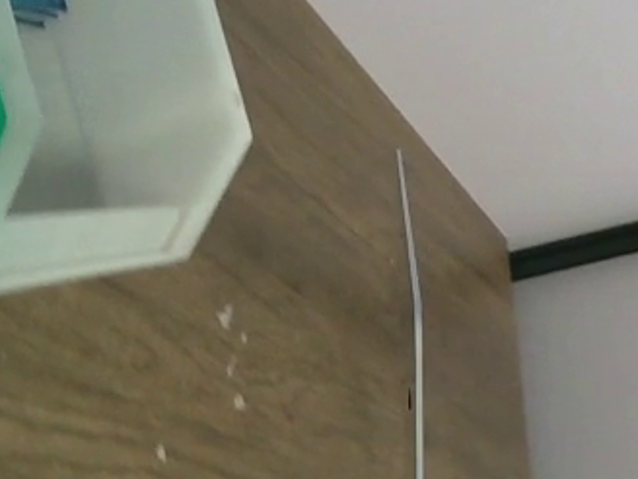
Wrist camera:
Next: the surface at [236, 238] or the surface at [329, 230], which is closer to the camera?
Answer:
The surface at [236, 238].
How far away does the surface at [34, 341] sit from the point where this was shot?
Answer:
30.4 cm.
Less than 63 cm between the lens and the surface at [168, 355]? (Y/N)
Answer:
Y.
How far away does the surface at [473, 298] sit from the point where this was shot?
Answer:
75.6 cm.
Answer this for the image: the surface at [537, 98] closer to the camera than the surface at [84, 433]? (Y/N)
Answer:
N.
what is distance between the surface at [473, 298] and the surface at [84, 433]
Answer:
50.9 cm.
